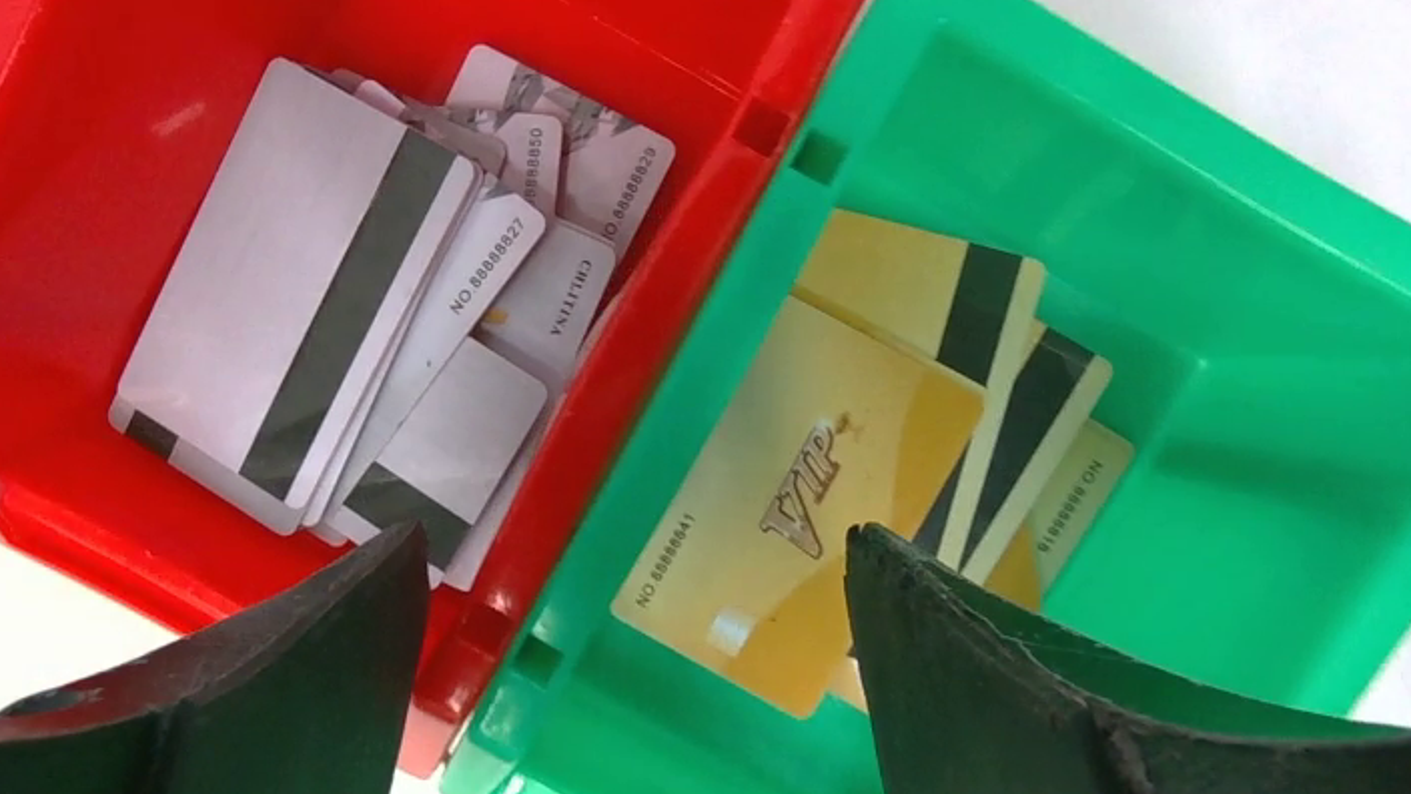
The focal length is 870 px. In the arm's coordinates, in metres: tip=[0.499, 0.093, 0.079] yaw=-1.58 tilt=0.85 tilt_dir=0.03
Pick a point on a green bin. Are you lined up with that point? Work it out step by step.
Green bin: at (1287, 317)
Spot straight below the gripper: (634, 539)
Offset right in the image ≈ 0.120 m
Offset up in the image ≈ 0.039 m
Image right, in the arm's axes = (cos(yaw), sin(yaw)) = (cos(-1.58), sin(-1.58)) = (-0.009, -1.000)
Image up, in the arm's axes = (-sin(yaw), cos(yaw)) = (1.000, -0.009)
Move = offset right × image right + offset up × image up = 0.120 × (-0.009, -1.000) + 0.039 × (1.000, -0.009) = (0.038, -0.120) m
New position = tip + move = (0.499, 0.093) + (0.038, -0.120) = (0.537, -0.027) m
Distance to move = √(0.038² + (-0.120)²) = 0.126 m
Lined up (within 0.02 m)? 0.126 ≥ 0.02, so no
